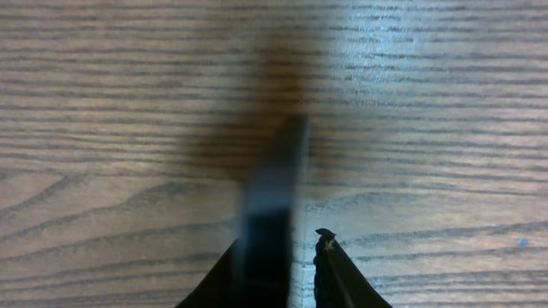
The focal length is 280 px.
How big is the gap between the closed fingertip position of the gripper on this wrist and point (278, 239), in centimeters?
2.4

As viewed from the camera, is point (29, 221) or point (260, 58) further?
point (29, 221)

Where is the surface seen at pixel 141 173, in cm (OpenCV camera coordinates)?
(-5.8, 0.8, 12.0)

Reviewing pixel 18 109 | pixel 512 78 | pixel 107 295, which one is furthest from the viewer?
pixel 107 295

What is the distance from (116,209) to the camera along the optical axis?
126 millimetres

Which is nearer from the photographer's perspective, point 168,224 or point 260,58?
point 260,58

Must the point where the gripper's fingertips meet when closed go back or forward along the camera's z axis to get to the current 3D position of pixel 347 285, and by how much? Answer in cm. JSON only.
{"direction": "back", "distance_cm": 3.2}

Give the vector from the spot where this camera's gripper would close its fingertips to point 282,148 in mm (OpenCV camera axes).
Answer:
(4, -36, 16)

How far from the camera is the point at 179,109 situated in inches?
4.37

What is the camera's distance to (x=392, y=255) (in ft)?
0.386

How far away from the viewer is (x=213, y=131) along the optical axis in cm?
11.2

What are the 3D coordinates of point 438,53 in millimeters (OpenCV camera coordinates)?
(57, -35, 96)

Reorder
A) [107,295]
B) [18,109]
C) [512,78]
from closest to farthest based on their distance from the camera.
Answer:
[512,78] → [18,109] → [107,295]

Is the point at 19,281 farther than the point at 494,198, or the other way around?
the point at 19,281

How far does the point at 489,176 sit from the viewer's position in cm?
10.5

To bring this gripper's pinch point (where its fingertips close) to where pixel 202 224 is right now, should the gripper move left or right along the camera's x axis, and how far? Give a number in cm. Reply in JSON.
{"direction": "left", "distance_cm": 3.1}

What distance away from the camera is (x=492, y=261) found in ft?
0.373

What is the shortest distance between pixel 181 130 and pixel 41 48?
0.212 ft

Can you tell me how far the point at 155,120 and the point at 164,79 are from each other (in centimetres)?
1.7

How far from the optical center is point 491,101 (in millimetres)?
98

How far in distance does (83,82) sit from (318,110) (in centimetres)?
9.5

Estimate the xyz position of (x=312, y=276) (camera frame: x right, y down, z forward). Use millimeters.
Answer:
(16, 54, 123)

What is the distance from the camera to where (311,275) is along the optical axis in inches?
4.82

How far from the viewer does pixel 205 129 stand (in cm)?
11.2

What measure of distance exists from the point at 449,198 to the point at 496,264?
0.120 ft

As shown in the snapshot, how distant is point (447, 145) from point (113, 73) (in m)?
0.133

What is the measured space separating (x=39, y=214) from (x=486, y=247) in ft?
0.656
